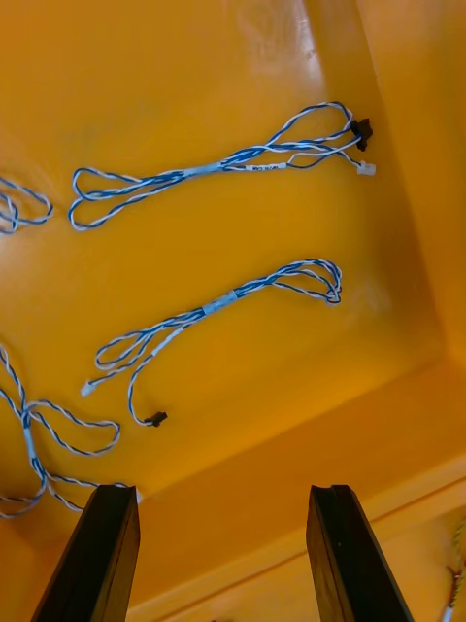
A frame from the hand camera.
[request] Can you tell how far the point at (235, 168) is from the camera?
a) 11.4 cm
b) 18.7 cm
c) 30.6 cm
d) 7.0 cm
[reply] b
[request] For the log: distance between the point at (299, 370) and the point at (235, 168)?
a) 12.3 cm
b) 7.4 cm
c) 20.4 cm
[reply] a
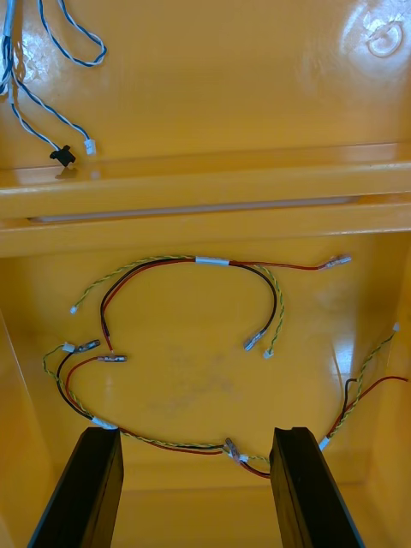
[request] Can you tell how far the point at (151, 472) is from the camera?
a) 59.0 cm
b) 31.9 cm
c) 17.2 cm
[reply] b
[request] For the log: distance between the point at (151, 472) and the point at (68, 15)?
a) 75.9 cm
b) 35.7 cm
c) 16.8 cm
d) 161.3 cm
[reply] b
